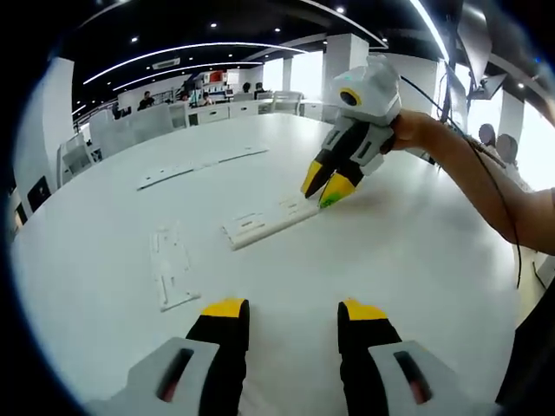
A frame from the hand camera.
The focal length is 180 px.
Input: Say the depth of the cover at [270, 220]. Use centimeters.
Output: Roughly 19.9 cm
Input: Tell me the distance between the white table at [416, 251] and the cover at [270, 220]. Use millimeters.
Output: Roughly 170 mm
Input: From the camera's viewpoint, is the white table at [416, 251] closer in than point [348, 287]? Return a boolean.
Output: False
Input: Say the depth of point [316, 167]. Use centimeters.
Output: Roughly 22.7 cm
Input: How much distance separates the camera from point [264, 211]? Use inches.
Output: Roughly 8.3 in
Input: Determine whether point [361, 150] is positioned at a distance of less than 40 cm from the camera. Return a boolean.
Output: True
